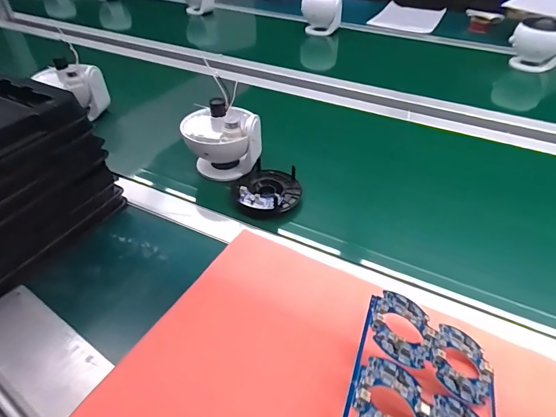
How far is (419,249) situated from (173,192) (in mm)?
723

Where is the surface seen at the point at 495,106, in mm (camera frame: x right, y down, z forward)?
(624, -291, 1027)

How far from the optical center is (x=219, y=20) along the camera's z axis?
4.453 ft

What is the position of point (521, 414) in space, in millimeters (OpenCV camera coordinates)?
(218, 185, 321)

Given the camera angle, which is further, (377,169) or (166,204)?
(377,169)

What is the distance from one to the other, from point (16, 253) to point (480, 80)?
1.16m

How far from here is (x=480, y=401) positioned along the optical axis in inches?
12.56

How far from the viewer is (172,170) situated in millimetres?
653

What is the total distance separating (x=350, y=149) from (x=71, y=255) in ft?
2.32

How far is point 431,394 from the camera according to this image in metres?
0.30

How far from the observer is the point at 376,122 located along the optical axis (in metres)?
0.96

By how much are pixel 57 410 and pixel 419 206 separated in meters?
0.93

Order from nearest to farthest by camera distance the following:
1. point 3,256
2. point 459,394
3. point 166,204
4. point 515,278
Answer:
1. point 459,394
2. point 3,256
3. point 166,204
4. point 515,278

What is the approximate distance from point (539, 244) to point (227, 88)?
2.818 feet

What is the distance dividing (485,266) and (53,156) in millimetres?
1006

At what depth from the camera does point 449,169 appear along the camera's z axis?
0.99 meters

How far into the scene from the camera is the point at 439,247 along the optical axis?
1021mm

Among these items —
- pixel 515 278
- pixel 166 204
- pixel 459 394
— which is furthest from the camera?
pixel 515 278

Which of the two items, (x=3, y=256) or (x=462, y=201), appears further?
(x=462, y=201)

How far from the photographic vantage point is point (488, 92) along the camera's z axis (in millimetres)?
1028

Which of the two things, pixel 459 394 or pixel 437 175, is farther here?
pixel 437 175

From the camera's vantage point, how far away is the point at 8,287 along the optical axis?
1.393 feet

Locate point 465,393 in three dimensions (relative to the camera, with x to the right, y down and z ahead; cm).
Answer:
(16.5, 16.2, 31.7)
